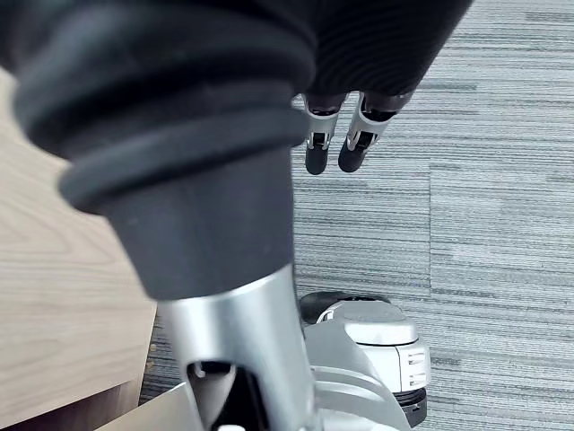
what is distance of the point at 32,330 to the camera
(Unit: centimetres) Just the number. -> 33.3
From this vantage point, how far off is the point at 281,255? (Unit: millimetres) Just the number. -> 59
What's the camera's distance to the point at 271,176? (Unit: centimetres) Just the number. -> 6.2
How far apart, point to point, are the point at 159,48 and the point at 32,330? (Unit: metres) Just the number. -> 0.431
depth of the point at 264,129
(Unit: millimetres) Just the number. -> 56
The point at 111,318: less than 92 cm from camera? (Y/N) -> Y
